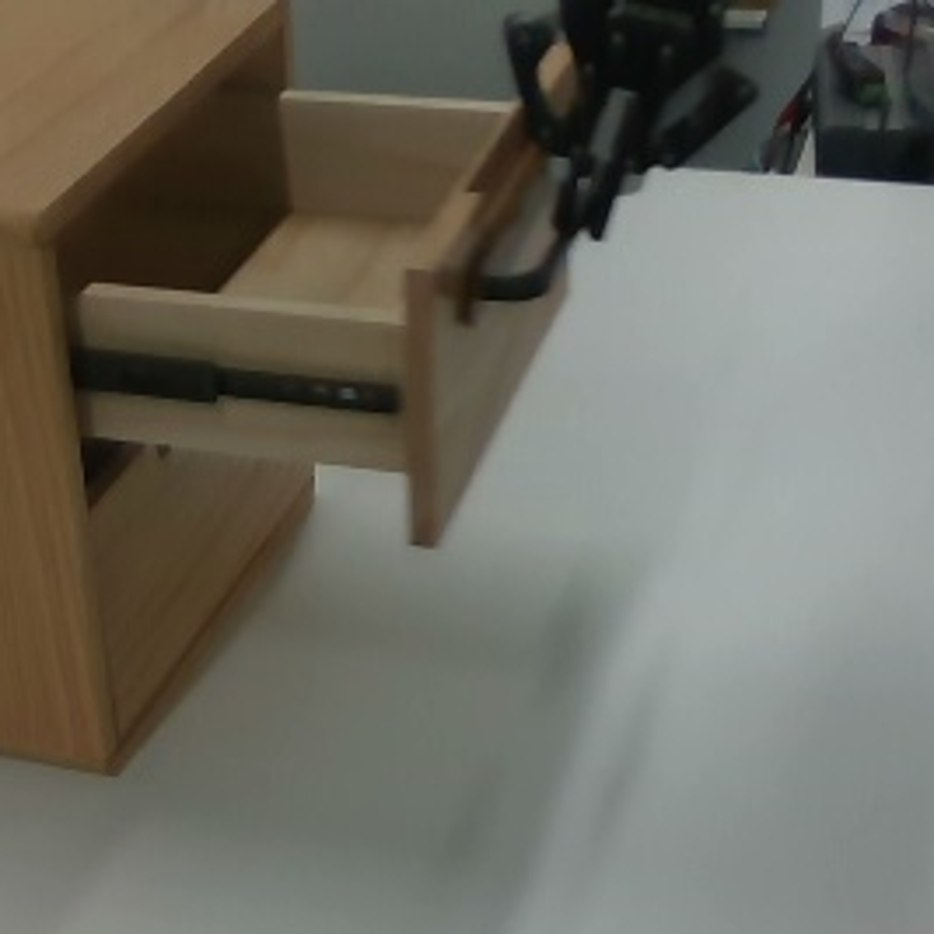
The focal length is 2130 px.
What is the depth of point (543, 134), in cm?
107.4
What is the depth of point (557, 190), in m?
1.096
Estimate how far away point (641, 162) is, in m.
1.082
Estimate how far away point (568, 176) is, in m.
1.092
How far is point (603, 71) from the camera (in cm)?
105.3
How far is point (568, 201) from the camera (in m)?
1.094
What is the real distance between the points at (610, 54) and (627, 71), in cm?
1.7
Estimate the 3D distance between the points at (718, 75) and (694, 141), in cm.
3.4
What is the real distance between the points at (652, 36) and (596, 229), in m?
0.099
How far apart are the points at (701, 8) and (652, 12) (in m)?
0.029
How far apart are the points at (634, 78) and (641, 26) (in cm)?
2.5
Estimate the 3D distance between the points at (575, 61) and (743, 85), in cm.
8.6
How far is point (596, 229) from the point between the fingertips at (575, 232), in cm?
1.5
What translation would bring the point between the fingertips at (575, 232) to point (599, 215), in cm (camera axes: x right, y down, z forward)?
1.0, -0.5, -1.6
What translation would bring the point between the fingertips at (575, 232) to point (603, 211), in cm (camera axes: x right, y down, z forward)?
1.2, -0.7, -1.7
